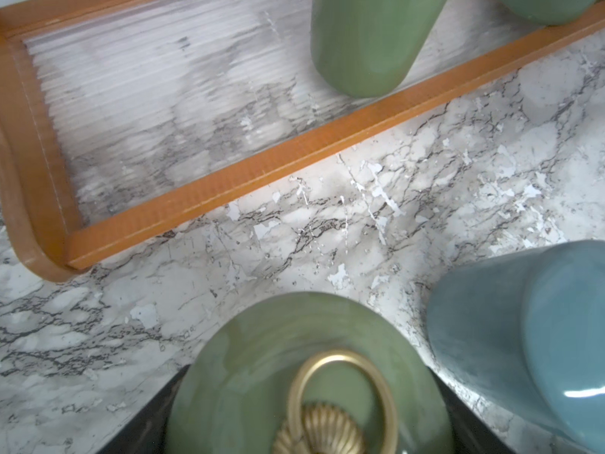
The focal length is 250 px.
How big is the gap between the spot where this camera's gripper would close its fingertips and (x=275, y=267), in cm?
8.1

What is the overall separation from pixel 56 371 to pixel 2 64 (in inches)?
6.95

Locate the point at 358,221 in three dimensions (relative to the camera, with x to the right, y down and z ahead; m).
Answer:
(0.039, -0.004, 0.181)

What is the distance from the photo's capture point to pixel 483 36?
228 millimetres

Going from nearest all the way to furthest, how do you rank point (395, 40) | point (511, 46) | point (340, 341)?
1. point (340, 341)
2. point (395, 40)
3. point (511, 46)

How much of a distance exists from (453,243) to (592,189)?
0.127 meters

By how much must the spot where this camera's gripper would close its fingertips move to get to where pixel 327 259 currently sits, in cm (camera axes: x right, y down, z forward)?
(1.7, -3.1, 7.8)

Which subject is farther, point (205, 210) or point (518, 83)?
point (518, 83)

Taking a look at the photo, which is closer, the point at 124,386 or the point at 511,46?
the point at 124,386

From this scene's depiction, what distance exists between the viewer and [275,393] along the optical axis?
58mm

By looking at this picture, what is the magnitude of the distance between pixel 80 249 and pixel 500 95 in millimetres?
321

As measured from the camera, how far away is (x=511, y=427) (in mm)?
156

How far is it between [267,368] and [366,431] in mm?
26

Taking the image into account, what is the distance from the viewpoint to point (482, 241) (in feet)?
0.603

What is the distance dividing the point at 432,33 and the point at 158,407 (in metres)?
0.299

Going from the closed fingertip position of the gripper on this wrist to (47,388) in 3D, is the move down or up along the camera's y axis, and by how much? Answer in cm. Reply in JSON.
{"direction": "down", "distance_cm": 3.4}

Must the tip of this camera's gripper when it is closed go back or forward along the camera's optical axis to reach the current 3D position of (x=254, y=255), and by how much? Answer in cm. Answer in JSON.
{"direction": "forward", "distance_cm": 7.5}

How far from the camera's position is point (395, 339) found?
0.072 meters

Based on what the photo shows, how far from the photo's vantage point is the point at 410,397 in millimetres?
64

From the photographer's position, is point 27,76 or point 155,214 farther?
point 27,76

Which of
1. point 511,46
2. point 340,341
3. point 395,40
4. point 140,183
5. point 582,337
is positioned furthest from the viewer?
point 511,46

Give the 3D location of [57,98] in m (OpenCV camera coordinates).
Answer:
(-0.178, -0.087, 0.185)

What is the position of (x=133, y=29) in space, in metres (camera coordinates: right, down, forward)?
(-0.134, -0.146, 0.202)

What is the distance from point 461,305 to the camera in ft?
0.439

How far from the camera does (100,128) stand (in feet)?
0.597

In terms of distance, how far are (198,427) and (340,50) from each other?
6.92 inches

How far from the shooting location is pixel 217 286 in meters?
0.163
